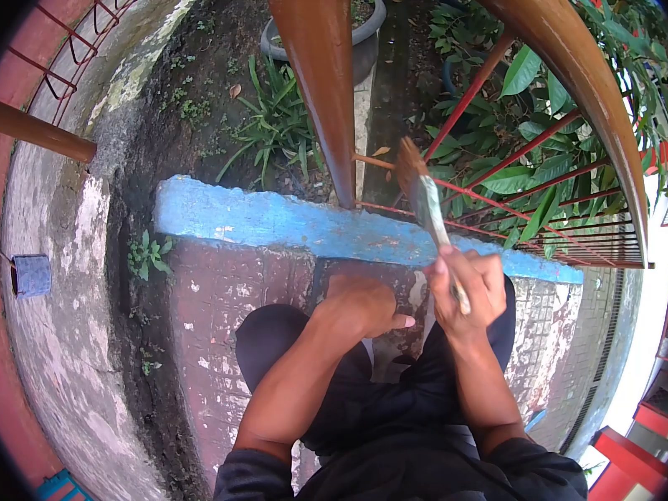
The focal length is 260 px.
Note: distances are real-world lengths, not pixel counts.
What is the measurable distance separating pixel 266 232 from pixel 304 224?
0.300ft

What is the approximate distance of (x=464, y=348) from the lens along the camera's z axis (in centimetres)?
29.5

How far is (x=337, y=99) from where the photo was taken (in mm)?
189

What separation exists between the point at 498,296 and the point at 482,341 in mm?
111

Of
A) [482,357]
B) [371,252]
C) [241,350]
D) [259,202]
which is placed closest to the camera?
[482,357]

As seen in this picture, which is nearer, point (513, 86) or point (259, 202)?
point (513, 86)

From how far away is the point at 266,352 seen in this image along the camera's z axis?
1.197 feet

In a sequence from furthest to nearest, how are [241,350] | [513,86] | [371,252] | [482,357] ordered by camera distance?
[371,252]
[241,350]
[482,357]
[513,86]

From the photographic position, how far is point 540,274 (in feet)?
3.544

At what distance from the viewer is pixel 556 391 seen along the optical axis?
1.592 m

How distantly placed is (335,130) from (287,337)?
28.9 cm

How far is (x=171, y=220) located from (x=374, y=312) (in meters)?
0.484

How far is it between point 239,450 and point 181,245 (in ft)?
1.583

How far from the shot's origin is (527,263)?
1.007m

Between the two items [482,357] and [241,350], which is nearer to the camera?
[482,357]

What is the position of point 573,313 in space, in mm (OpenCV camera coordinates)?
(2195, 597, 1538)

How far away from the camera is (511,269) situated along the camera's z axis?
3.145ft

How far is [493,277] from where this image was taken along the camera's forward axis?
0.226 meters

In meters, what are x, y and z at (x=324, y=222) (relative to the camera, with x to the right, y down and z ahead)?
(-0.023, -0.067, 0.619)

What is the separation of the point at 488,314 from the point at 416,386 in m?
0.258

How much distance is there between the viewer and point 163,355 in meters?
0.503

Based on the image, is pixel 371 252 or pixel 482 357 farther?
pixel 371 252

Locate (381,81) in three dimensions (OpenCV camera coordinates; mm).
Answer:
(261, -976, 1236)
